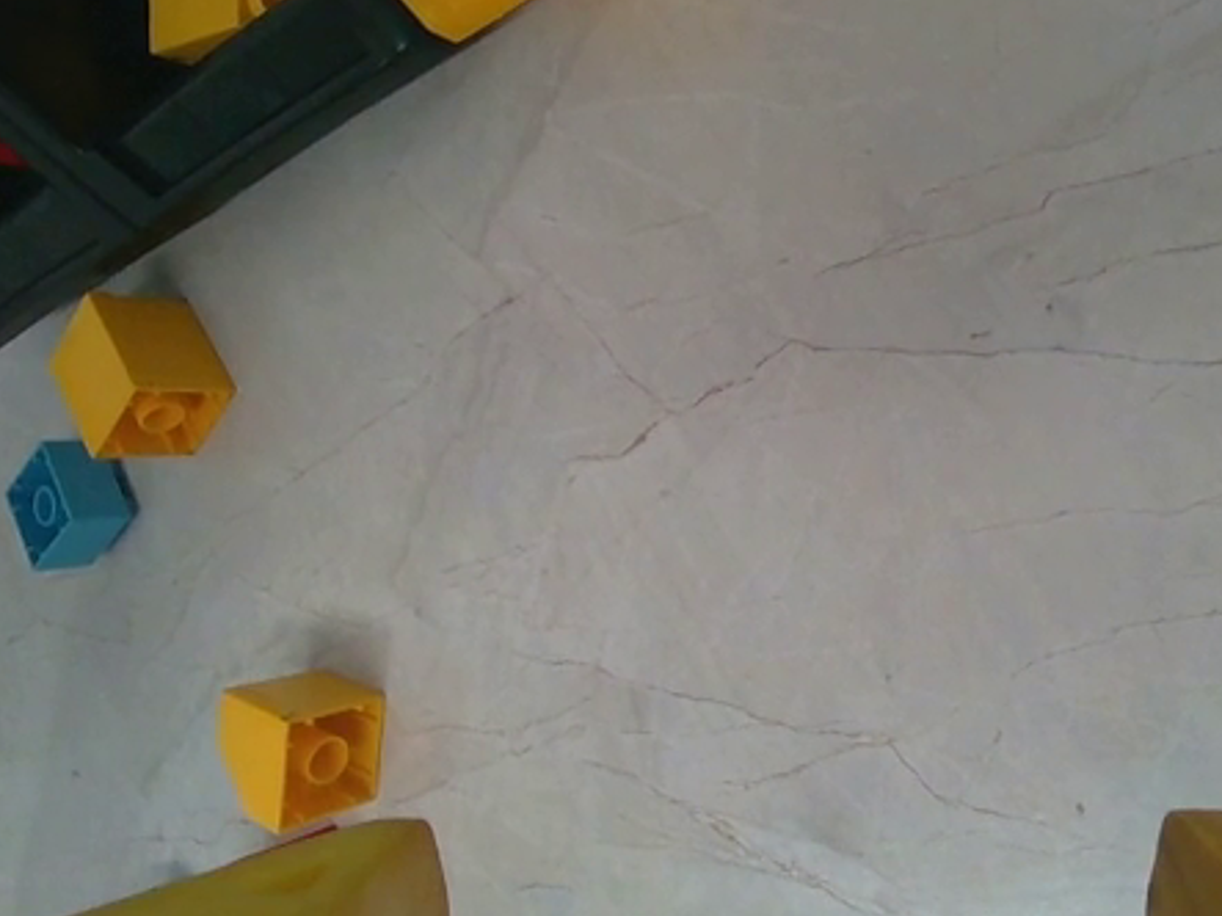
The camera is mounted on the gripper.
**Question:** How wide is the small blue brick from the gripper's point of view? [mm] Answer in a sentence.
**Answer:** I'd estimate 41 mm.

